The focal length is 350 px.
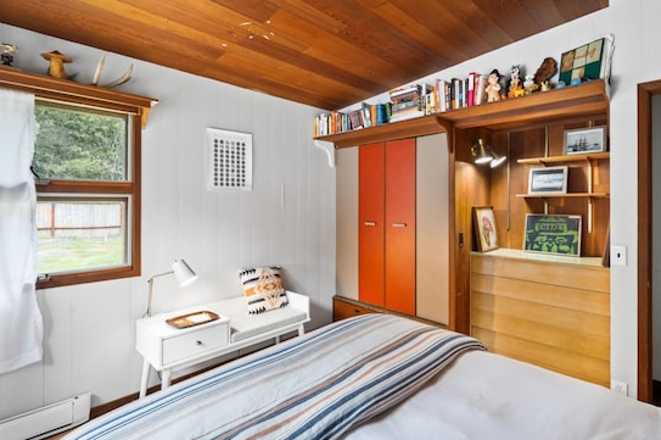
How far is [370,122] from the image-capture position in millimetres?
2848

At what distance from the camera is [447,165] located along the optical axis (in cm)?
249

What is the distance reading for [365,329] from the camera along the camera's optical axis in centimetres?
165

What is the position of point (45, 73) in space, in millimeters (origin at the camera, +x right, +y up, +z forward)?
(-1602, 827, 1997)

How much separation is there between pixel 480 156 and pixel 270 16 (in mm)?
1744

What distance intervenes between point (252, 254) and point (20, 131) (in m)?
1.62

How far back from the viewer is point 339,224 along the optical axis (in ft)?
11.1

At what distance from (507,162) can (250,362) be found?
2.42 metres

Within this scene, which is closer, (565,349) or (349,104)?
(565,349)

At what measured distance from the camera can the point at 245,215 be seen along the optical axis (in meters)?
2.86

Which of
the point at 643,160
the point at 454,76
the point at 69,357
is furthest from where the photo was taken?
the point at 454,76

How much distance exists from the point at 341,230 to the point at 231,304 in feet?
3.96

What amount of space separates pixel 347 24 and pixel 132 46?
51.7 inches

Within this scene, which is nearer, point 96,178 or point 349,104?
point 96,178

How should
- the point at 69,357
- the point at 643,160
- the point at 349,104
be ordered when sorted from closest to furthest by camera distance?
the point at 643,160 < the point at 69,357 < the point at 349,104

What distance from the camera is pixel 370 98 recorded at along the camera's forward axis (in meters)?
3.12

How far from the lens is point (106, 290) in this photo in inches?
87.8

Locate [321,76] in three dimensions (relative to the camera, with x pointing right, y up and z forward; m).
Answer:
(-0.06, 1.10, 2.61)

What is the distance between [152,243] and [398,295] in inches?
73.9

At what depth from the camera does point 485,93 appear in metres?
2.22

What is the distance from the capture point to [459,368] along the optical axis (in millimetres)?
1367

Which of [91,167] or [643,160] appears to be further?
[91,167]

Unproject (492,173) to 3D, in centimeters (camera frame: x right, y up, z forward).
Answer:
(136, 39, 283)
